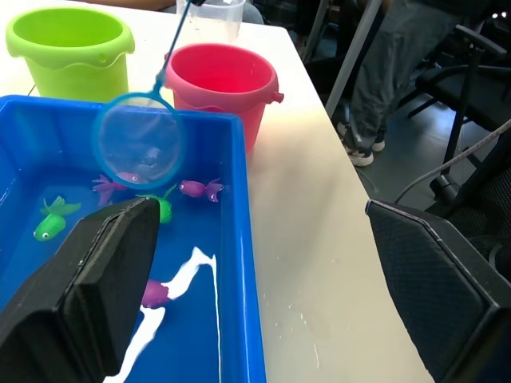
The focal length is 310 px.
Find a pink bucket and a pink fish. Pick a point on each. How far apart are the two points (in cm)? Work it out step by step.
Pink bucket: at (211, 77), depth ≈ 34.0 cm
Pink fish: at (194, 189), depth ≈ 26.2 cm
Offset in the image plane ≈ 12.3 cm
Depth offset = 34.0 - 26.2 = 7.8 cm
Distance = sqrt(offset in the image plane^2 + depth offset^2) = sqrt(12.3^2 + 7.8^2) = 14.6 cm
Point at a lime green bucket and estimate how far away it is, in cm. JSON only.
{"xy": [57, 55], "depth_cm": 26.5}
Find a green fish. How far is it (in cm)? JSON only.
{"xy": [52, 225], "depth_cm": 22.2}
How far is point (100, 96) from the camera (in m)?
0.31
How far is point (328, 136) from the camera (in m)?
0.41
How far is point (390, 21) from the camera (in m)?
1.05
